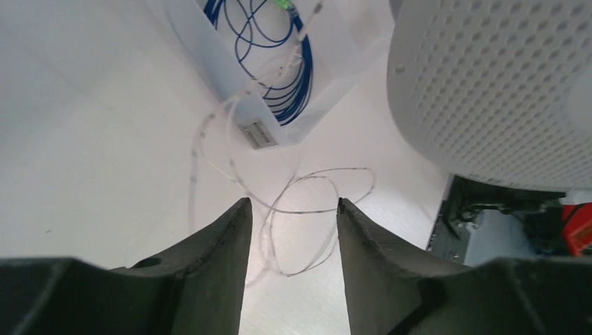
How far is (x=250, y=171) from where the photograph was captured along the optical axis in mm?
289

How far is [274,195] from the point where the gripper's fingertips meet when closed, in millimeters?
157

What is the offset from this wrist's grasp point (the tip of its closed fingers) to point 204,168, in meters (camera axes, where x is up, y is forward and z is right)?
(0.018, 0.112, -0.079)

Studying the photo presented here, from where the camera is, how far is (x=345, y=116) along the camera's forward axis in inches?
14.95

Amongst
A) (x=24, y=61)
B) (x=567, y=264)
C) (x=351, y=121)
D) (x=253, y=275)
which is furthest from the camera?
(x=351, y=121)

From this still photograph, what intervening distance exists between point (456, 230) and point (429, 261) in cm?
53.3

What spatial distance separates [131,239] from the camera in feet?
0.73

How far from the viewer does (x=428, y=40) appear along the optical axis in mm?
84

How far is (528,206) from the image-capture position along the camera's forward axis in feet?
1.50

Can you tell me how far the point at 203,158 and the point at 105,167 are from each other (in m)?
0.07

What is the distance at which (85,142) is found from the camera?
208 mm

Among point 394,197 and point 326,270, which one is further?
point 394,197

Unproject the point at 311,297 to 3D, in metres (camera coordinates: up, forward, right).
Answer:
(-0.140, 0.325, 0.015)

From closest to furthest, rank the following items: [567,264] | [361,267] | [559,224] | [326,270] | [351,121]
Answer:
[567,264], [361,267], [326,270], [351,121], [559,224]

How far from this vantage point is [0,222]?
179 millimetres

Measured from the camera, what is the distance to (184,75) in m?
0.26

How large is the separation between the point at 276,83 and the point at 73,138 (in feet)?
0.60

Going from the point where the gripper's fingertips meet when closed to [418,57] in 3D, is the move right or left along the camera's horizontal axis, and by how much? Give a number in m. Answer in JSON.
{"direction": "right", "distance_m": 0.038}

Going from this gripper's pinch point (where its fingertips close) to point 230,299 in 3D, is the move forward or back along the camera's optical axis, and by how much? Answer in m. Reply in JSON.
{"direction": "back", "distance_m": 0.052}

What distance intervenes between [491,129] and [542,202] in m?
0.45

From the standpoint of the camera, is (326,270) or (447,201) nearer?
(326,270)

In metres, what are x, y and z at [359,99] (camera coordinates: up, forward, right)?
(0.092, 0.401, 0.083)

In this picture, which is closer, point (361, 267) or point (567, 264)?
point (567, 264)

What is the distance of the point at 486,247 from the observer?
2.053 ft

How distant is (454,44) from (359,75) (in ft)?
0.94

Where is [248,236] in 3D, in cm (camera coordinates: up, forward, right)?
(-3.1, 13.4, -2.2)

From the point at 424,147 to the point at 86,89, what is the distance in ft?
0.74
